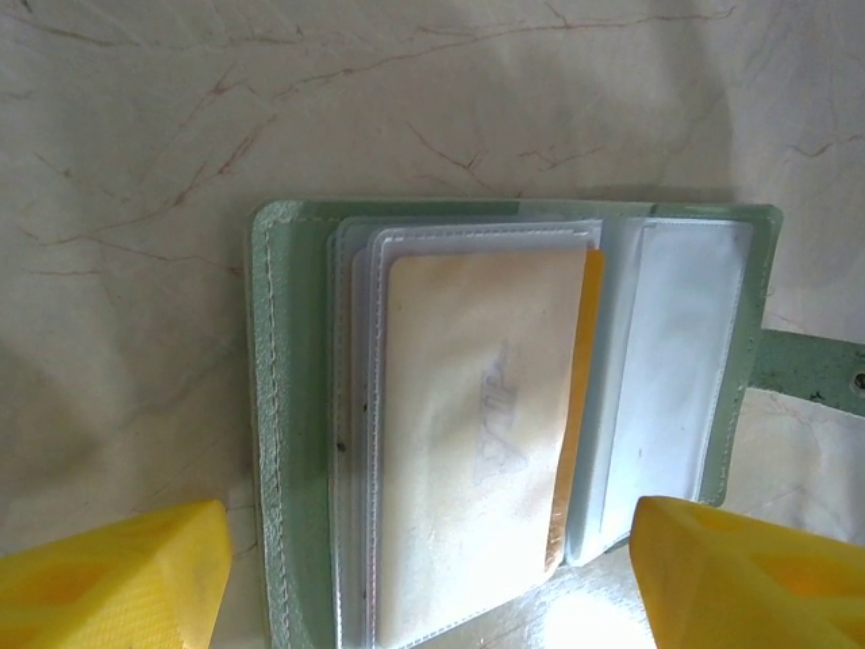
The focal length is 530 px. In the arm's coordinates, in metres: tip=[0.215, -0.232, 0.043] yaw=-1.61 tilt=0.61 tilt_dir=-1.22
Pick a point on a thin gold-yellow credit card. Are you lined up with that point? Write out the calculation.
Thin gold-yellow credit card: pixel (473, 446)
Going straight down, the gripper lands at: (388, 490)
Offset right in the image ≈ 0.019 m
Offset up in the image ≈ 0.006 m
Image right, in the arm's axes = (cos(yaw), sin(yaw)) = (cos(-1.61), sin(-1.61)) = (-0.039, -0.999)
Image up, in the arm's axes = (-sin(yaw), cos(yaw)) = (0.999, -0.039)
Move = offset right × image right + offset up × image up = 0.019 × (-0.039, -0.999) + 0.006 × (0.999, -0.039) = (0.005, -0.019) m
Target = tip + move = (0.215, -0.232) + (0.005, -0.019) = (0.220, -0.251) m
Length of the move = √(0.005² + (-0.019)²) = 0.01965 m
Lined up (within 0.02 m)? 0.01965 < 0.02, so yes
